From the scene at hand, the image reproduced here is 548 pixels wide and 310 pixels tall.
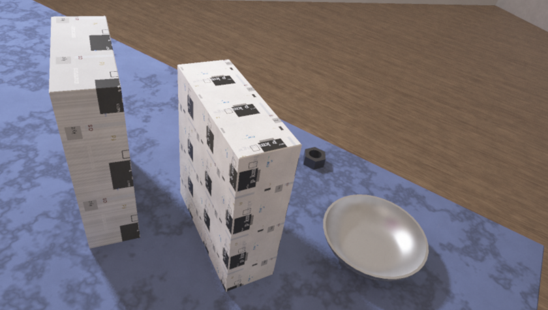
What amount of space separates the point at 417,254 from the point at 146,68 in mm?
600

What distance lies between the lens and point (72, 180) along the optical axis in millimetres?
382

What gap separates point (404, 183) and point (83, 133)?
45.8 cm

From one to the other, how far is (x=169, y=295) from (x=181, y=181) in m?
0.149

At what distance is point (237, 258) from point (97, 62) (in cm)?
23.1

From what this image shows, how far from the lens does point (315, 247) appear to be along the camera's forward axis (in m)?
0.493

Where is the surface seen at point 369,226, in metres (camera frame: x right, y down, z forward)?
(0.128, 0.095, 0.527)

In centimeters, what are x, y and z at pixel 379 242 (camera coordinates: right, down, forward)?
(13.6, 11.3, 50.8)

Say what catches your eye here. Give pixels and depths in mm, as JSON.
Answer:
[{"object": "box", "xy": [92, 127], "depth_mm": 354}, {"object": "nut", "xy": [314, 158], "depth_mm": 603}, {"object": "bowl", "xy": [375, 237], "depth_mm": 513}]

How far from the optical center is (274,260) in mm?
436

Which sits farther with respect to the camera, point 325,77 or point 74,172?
point 325,77

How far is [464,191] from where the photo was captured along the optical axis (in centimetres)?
163.6

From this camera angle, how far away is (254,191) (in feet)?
1.129

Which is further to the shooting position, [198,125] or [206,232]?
[206,232]

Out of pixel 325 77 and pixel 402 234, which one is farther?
pixel 325 77

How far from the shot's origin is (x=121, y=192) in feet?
1.358

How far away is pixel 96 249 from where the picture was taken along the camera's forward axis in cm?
44.9

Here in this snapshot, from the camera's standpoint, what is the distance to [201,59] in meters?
2.235
